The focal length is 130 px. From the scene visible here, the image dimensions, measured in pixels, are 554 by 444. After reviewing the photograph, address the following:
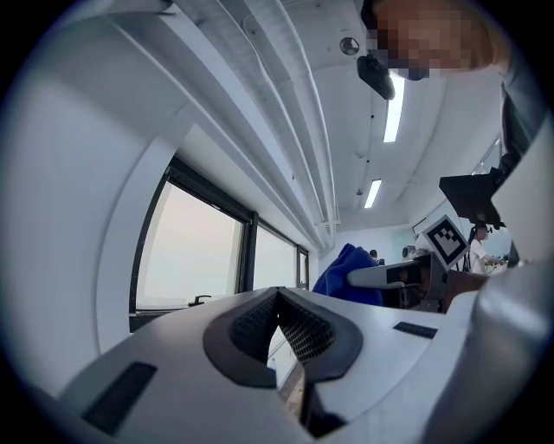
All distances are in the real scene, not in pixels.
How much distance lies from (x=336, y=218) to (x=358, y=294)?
2.035 m

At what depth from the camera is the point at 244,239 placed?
1173 mm

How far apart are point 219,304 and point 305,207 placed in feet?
5.243

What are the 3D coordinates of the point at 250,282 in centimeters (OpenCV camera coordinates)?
(-24.3, 52.2, 107.9)

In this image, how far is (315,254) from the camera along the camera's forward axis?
11.498ft

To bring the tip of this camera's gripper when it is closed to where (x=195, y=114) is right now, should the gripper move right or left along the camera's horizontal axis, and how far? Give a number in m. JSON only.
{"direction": "left", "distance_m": 0.388}

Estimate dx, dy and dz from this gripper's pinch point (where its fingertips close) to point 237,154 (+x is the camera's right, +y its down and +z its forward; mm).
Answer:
(-254, -466, 612)

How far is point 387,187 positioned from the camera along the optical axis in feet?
9.171

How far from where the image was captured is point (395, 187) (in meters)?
2.748

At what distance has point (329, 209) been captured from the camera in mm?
1711

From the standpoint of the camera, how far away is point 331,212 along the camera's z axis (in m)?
1.806

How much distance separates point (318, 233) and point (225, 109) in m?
2.430

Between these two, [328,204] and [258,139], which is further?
[328,204]

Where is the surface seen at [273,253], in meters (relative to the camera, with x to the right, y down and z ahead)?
(-0.074, 0.442, 1.846)

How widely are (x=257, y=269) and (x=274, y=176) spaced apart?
1.020m

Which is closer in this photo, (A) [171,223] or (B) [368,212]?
(A) [171,223]

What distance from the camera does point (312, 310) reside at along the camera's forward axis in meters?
0.066

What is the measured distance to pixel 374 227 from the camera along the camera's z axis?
383.3 centimetres

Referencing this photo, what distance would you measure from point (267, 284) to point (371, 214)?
4.306 m

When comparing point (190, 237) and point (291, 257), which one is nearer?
point (190, 237)

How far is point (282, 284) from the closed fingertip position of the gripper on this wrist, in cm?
210.2

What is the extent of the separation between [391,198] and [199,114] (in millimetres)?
4661

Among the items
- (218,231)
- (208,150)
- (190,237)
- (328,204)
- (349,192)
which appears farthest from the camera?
(349,192)

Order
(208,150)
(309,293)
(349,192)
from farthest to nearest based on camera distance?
(349,192) → (208,150) → (309,293)

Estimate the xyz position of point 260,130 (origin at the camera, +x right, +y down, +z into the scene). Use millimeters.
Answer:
(-119, -606, 750)

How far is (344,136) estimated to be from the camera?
1.766 m

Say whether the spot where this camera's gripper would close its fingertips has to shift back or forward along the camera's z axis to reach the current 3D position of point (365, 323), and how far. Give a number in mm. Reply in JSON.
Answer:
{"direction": "back", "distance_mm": 63}
